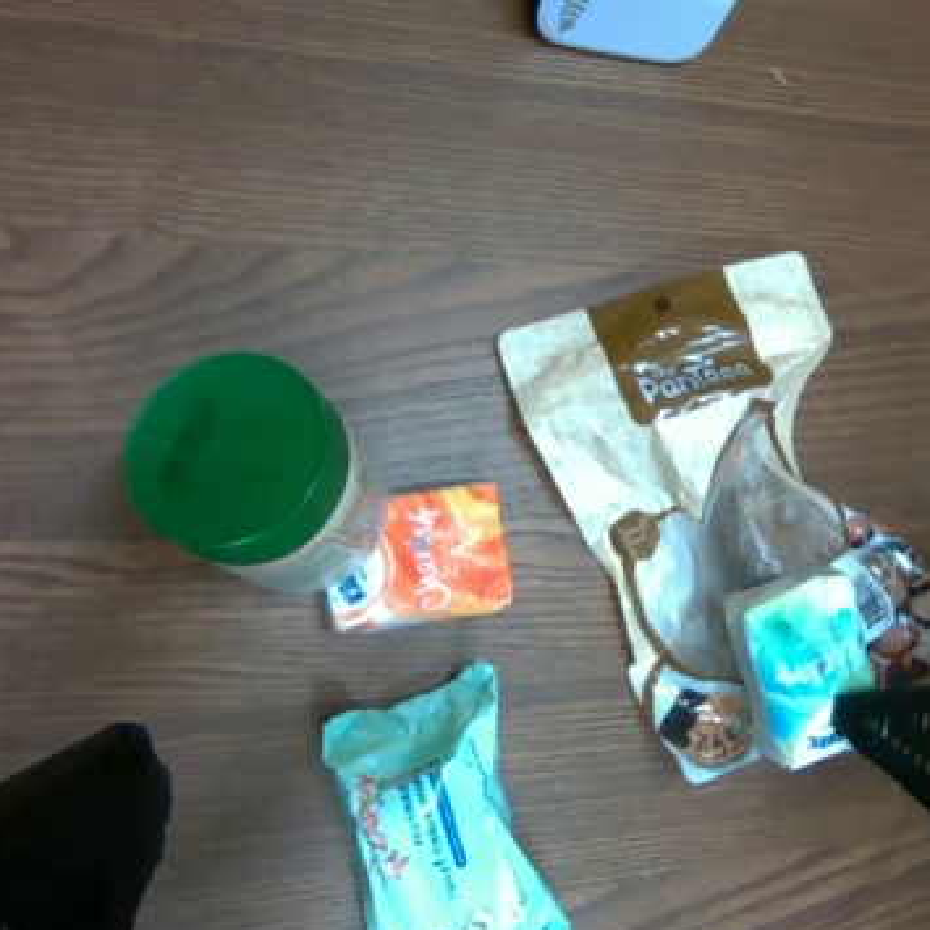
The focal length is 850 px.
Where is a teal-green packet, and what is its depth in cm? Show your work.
Pixel: (451, 881)
Endpoints: (357, 851), (506, 807)
Apparent size = sqrt((506 - 357)^2 + (851 - 807)^2) = 155 px
True size ≈ 5.9 cm
Depth = focal length * true size / apparent size = 850 * 5.9 / 155 = 32.4 cm
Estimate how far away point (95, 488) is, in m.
0.332
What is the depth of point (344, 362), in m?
0.367
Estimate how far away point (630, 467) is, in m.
0.384
